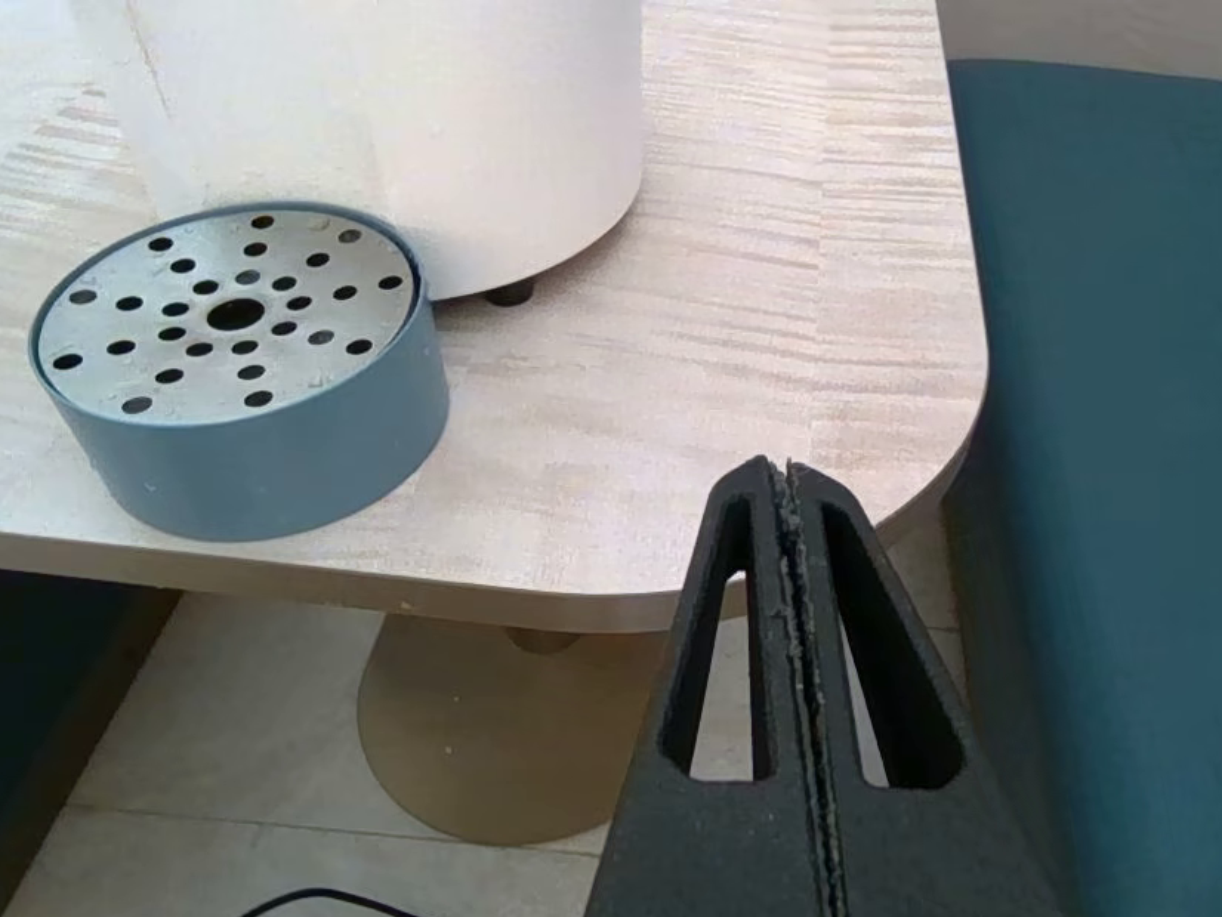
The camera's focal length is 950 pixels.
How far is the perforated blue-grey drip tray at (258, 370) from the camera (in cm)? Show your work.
Physical size ≈ 10.9 cm
Edges: (65, 419), (432, 327)
Apparent size = √((432 - 65)² + (419 - 327)²) = 378 px
Depth = focal length · physical size / apparent size = 950 · 10.9 / 378 = 27.4 cm
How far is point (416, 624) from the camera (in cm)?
115.7
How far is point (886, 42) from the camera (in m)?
0.56
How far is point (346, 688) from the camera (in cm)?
110.7
